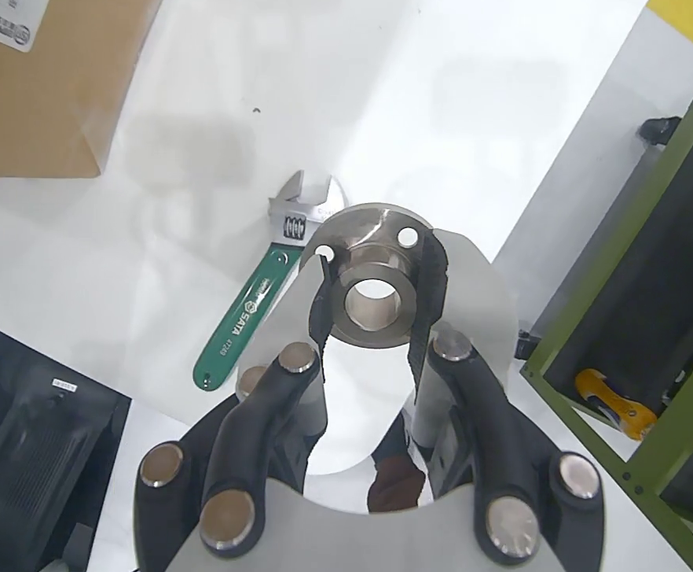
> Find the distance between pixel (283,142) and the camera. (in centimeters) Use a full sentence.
From where the picture was taken, pixel (283,142) is about 21.8 cm away.
